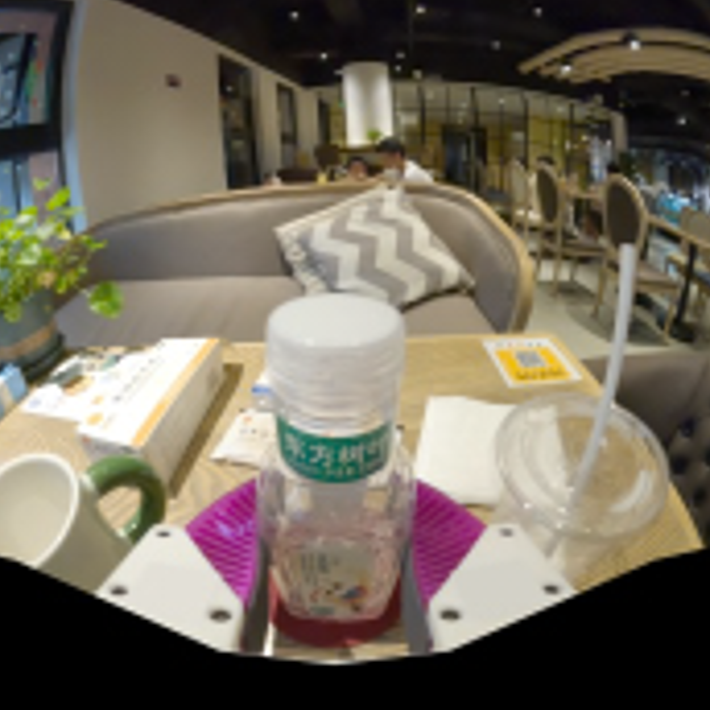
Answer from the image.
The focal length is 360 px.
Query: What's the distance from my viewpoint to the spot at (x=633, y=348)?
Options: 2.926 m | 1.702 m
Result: 1.702 m
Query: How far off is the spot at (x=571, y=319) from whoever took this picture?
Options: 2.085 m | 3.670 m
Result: 2.085 m
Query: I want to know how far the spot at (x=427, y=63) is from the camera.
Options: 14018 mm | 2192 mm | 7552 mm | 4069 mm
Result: 4069 mm
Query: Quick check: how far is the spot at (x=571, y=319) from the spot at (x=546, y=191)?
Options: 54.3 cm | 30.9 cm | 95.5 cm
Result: 95.5 cm
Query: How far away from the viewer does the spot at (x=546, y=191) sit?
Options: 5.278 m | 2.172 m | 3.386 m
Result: 2.172 m
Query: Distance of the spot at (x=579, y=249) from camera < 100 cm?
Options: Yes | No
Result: No
